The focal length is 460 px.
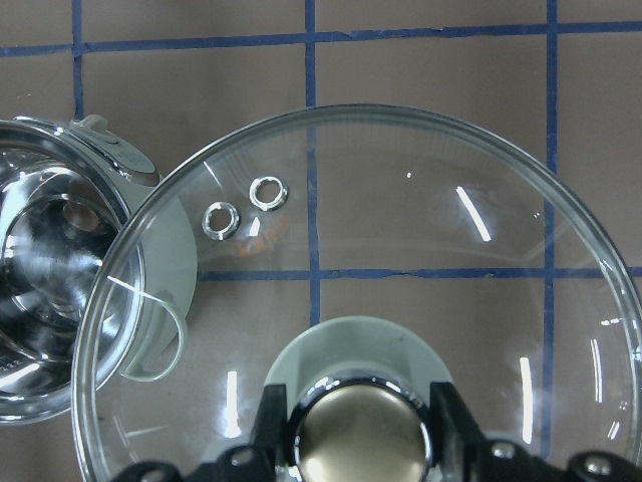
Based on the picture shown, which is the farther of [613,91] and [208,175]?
[613,91]

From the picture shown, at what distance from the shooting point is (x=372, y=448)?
0.439 feet

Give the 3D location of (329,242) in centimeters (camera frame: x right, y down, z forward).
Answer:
(0.2, 0.5, 46.8)

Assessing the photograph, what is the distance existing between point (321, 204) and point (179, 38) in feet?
0.736

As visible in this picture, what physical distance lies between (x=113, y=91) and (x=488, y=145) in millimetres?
416

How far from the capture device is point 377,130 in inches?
8.29

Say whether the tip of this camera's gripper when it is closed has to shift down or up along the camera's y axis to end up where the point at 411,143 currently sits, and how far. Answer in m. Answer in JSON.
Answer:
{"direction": "up", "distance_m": 0.104}

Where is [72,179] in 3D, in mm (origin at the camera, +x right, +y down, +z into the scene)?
(-235, -54, 427)

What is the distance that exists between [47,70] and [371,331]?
489mm

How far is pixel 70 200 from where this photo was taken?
1.455ft

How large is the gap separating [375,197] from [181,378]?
0.791ft

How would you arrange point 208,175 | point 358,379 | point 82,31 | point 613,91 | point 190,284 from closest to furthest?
1. point 358,379
2. point 208,175
3. point 190,284
4. point 613,91
5. point 82,31

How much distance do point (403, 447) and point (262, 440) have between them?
0.042 meters

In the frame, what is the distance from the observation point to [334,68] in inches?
18.21

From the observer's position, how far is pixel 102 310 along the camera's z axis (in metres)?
0.204

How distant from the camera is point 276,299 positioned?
48.2cm

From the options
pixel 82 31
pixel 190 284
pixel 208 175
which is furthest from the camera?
pixel 82 31

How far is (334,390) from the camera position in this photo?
139 millimetres

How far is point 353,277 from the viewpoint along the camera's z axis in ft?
1.556

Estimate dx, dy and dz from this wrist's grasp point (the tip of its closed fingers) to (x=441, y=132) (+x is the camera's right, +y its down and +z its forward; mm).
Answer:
(40, -107, 46)

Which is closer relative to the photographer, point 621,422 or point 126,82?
point 621,422

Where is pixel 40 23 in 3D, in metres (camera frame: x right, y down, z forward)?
(-0.298, -0.223, 0.479)

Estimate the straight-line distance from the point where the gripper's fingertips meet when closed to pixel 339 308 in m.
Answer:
0.318

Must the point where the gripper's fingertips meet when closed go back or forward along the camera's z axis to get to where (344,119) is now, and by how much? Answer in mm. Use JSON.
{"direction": "forward", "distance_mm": 47}

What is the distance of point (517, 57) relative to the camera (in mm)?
450

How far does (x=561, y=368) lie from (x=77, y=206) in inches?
19.77

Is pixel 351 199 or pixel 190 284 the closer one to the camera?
pixel 190 284
